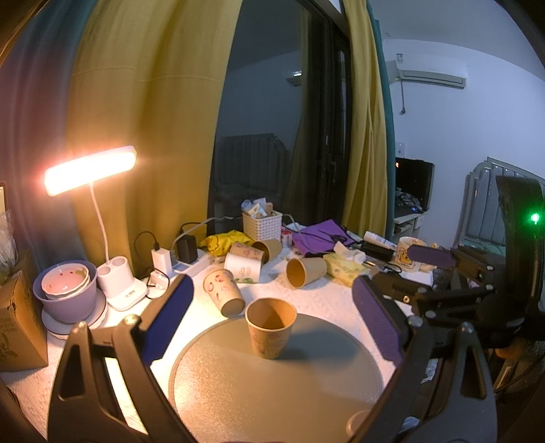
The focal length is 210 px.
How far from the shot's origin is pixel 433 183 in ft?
5.213

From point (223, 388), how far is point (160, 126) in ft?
1.685

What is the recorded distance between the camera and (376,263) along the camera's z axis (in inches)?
22.49

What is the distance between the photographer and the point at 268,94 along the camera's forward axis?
92.3cm

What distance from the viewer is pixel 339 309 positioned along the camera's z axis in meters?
0.400

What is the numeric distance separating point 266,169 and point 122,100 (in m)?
0.798

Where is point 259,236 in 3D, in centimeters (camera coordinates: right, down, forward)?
(-3.5, 4.6, 62.9)

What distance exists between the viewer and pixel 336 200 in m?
1.242

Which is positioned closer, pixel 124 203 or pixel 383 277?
pixel 383 277

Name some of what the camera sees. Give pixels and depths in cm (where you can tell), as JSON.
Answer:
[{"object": "brown paper cup", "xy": [270, 327]}, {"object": "round grey mat", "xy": [273, 385], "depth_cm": 23.0}]

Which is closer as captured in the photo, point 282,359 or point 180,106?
point 282,359

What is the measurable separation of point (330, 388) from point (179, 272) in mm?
410

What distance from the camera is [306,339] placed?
32.0 cm

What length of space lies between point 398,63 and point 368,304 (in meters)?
2.547

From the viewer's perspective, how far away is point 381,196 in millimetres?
1153

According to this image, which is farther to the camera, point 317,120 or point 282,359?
point 317,120

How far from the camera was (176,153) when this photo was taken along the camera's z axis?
436 millimetres

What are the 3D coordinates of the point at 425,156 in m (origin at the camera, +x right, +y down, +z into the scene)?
(1.552, -0.650, 1.592)
